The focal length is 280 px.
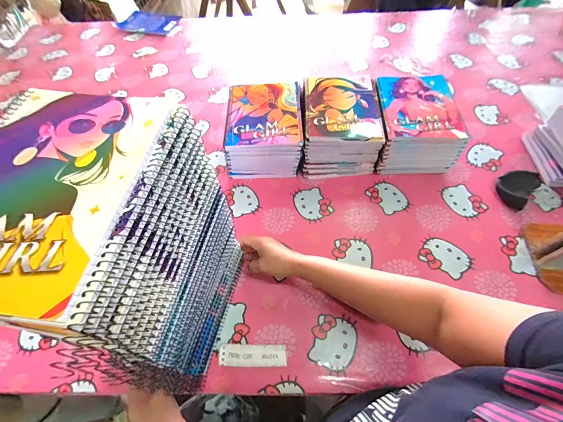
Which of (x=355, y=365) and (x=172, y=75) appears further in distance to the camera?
(x=172, y=75)

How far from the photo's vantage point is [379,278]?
0.371 meters

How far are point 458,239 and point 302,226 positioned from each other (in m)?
0.304

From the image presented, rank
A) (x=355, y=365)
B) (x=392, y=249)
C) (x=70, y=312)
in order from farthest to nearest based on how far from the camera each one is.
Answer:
(x=392, y=249) > (x=355, y=365) > (x=70, y=312)

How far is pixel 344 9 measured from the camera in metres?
2.068

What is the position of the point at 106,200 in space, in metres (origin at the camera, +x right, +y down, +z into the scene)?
(-0.124, -0.007, 0.196)

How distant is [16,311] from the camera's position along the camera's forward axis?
0.519 feet

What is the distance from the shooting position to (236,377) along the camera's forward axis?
1.409ft

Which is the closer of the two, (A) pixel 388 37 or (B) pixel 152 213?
(B) pixel 152 213

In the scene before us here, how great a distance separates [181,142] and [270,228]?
1.103 feet

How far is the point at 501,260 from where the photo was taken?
0.512 meters

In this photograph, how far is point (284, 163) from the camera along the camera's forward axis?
0.595 metres

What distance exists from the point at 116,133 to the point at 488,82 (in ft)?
3.189

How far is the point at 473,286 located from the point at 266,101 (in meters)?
0.540

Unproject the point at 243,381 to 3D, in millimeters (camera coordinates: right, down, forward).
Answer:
(-59, 264, 427)

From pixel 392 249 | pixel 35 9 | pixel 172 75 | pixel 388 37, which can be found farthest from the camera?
pixel 35 9

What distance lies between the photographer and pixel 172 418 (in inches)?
13.72

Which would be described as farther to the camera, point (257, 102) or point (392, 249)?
point (257, 102)

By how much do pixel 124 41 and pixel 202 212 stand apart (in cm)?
103.8

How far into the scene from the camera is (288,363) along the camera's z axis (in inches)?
17.15

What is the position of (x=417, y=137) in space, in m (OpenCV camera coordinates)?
(0.263, -0.141, 0.530)

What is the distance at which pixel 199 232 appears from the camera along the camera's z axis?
30.6cm

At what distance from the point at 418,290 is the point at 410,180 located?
1.085 ft
